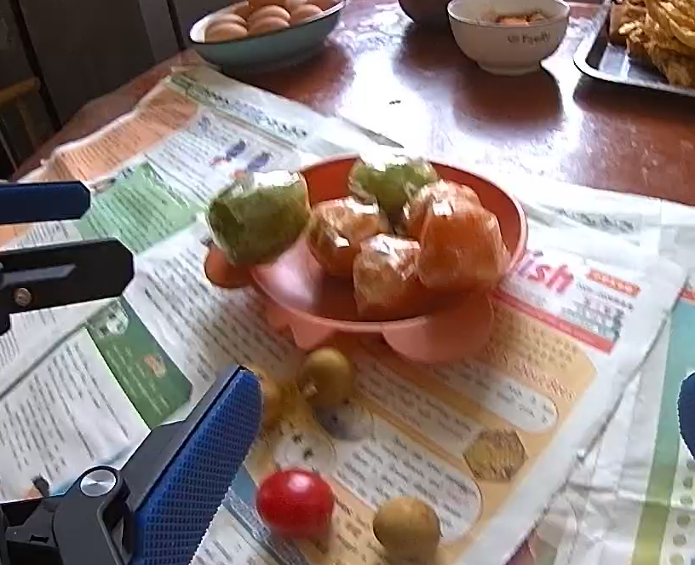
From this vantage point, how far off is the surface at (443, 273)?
213 mm.
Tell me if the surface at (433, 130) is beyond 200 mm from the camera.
Yep.
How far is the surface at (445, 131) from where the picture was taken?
383 mm.
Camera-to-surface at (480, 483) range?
192 mm.
